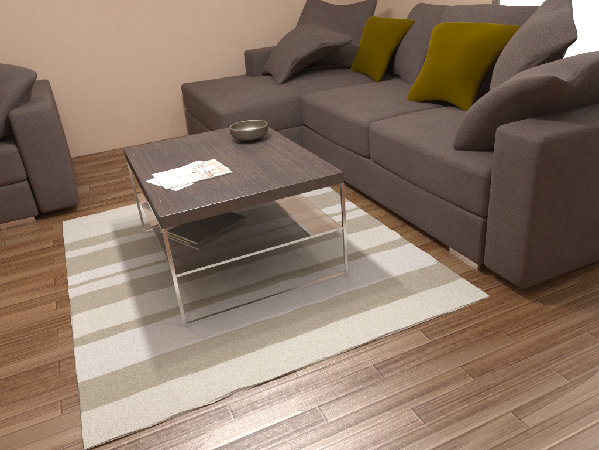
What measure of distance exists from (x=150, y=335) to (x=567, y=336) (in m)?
1.77

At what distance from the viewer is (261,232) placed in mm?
2559

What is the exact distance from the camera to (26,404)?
2.00m

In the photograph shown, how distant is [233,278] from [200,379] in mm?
733

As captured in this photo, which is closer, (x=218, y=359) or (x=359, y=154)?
(x=218, y=359)

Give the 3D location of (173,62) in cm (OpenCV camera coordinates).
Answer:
(-119, -154, 492)

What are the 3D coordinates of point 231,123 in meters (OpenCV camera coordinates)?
(-0.50, -0.75, 3.84)

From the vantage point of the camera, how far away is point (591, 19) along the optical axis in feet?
10.7

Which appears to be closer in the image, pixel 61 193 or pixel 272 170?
pixel 272 170

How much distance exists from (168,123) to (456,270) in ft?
11.4

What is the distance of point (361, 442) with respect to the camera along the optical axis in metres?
1.72

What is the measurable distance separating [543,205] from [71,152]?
4.18 metres

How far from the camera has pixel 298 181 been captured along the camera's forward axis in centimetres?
234

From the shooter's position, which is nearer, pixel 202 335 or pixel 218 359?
pixel 218 359

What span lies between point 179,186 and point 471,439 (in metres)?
1.59

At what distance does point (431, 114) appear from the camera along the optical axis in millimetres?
3127

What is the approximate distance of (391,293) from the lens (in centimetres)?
246

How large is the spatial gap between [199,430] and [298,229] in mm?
1065

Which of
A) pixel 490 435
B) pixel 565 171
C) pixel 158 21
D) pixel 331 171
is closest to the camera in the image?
pixel 490 435

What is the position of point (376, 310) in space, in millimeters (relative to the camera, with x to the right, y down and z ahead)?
(348, 385, 2349)

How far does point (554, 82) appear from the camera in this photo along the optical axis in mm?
2013

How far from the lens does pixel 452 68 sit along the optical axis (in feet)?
10.3

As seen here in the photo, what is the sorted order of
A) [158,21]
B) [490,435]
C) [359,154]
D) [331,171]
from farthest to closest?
[158,21], [359,154], [331,171], [490,435]
